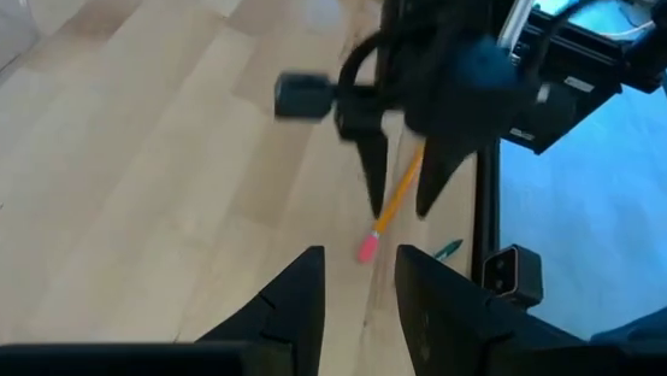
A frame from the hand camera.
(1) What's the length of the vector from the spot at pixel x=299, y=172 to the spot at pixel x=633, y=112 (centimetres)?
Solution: 244.7
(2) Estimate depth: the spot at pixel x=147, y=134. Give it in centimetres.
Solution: 36.1
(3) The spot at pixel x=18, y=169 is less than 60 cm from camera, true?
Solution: Yes
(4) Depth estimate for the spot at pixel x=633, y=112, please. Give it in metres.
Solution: 2.144
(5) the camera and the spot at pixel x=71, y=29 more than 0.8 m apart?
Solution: No
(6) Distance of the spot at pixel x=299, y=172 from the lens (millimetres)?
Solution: 385
